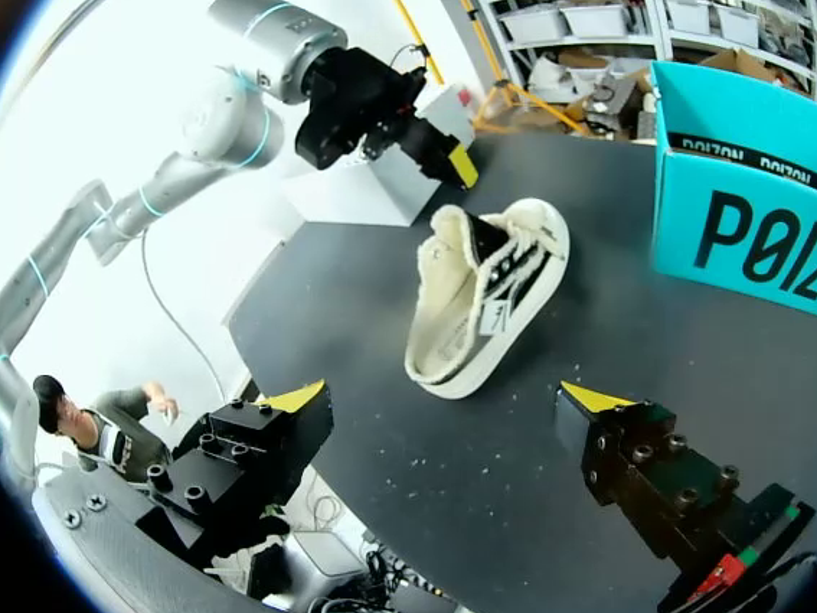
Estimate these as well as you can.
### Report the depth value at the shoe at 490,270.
0.264 metres

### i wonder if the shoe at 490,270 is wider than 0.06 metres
Yes

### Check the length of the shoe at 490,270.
0.183 metres

